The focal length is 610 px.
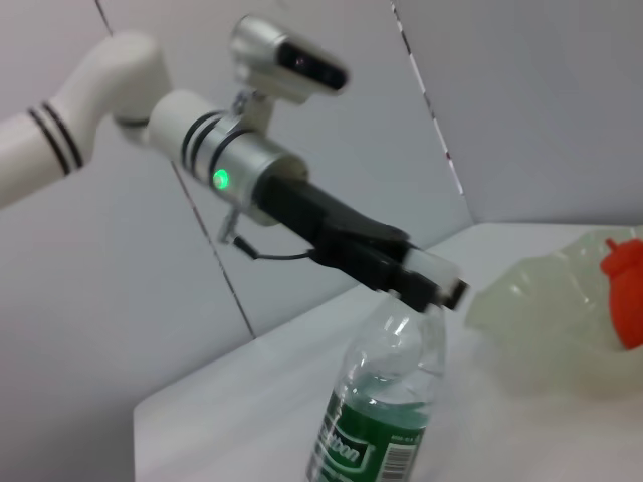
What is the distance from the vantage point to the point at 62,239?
79.9cm

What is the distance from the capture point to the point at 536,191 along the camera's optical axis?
0.82 metres

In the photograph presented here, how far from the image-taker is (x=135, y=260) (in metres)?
0.83

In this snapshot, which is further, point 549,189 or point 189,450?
point 549,189

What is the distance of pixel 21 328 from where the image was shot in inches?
31.28

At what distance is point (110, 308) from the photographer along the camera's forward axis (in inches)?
32.58

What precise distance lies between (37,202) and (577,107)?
2.196ft

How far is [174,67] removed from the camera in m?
0.81

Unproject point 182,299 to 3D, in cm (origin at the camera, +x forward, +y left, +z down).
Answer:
(85.8, 20.5, 8.1)

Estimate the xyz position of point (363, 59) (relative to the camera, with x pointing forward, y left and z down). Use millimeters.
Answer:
(890, -51, -267)

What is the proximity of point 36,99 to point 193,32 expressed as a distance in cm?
21.6

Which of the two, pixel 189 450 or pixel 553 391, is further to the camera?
pixel 189 450

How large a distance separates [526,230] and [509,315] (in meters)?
0.35

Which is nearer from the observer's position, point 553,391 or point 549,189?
point 553,391

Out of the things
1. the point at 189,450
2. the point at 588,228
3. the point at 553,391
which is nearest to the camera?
the point at 553,391

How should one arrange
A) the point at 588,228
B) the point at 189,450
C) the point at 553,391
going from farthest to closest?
the point at 588,228 → the point at 189,450 → the point at 553,391

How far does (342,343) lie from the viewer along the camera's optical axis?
732 mm

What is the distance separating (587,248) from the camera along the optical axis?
0.56 metres

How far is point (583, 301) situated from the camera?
0.54 meters

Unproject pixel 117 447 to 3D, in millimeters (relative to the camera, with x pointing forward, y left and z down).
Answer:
(849, 292, 284)

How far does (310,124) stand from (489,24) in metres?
0.27

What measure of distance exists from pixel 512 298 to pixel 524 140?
1.065ft

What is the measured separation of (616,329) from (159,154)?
0.60 metres
